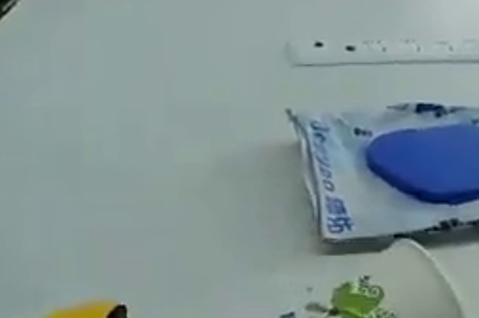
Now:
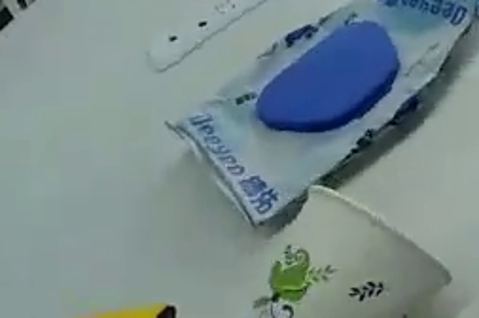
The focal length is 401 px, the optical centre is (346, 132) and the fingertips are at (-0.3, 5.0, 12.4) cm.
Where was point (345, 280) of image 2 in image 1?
out of view
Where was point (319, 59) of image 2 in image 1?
[437, 138]
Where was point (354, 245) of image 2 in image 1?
[425, 307]
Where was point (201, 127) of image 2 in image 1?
[316, 133]
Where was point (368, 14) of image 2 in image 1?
out of view
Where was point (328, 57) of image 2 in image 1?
[446, 141]
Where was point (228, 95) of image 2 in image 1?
[349, 121]
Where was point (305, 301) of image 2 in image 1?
out of view
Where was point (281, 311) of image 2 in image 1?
out of view
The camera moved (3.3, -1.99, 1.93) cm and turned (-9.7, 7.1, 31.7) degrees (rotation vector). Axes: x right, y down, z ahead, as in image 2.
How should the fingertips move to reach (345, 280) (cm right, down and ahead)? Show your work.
Match in image 1: out of view, so can't triangulate
Depth ≈ 13.7 cm
Right of the camera ≈ 0.0 cm
Down from the camera ≈ 5.3 cm
From the fingertips = (right, down, depth) − fingertips = (0.0, 5.3, 13.7) − (-0.3, 5.0, 12.4) = (0.3, 0.3, 1.3) cm
Between the fingers? maybe
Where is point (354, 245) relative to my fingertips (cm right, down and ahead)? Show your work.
Match in image 1: (425, 307)
Lens distortion: too large to triangulate
Depth ≈ 14.1 cm
Right of the camera = (x − centre x) × depth ÷ focal length = (354 − 346) × 14.1 ÷ 401 = 0.3 cm
Down from the camera = (y − centre y) × depth ÷ focal length = (245 − 132) × 14.1 ÷ 401 = 4.0 cm
From the fingertips = (right, down, depth) − fingertips = (0.3, 4.0, 14.1) − (-0.3, 5.0, 12.4) = (0.6, -1.0, 1.7) cm
Between the fingers? no
